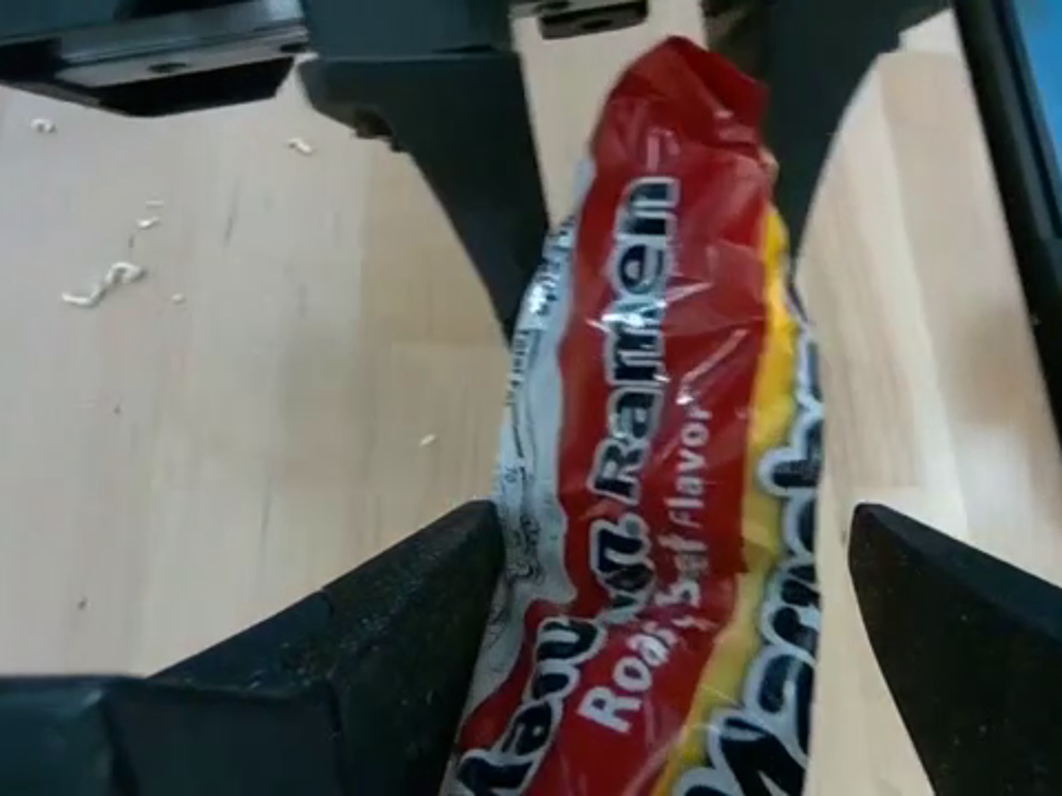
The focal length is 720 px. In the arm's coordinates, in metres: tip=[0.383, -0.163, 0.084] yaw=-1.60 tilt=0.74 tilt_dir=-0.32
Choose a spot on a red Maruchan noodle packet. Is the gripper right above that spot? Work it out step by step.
Red Maruchan noodle packet: pixel (642, 695)
Where the gripper would land: (667, 530)
Gap right in the picture ≈ -0.010 m
Gap up in the picture ≈ -0.023 m
Picture right, in the arm's axes = (cos(yaw), sin(yaw)) = (cos(-1.60), sin(-1.60)) = (-0.029, -1.000)
Picture up, in the arm's axes = (-sin(yaw), cos(yaw)) = (1.000, -0.029)
Move = gap right · picture right + gap up · picture up = -0.010 · (-0.029, -1.000) + (-0.023) · (1.000, -0.029) = (-0.023, 0.011) m
Goal = tip + move = (0.383, -0.163) + (-0.023, 0.011) = (0.360, -0.152) m
Distance to move = √((-0.023)² + 0.011²) = 0.025 m
Lined up (within 0.02 m)? 0.025 ≥ 0.02, so no
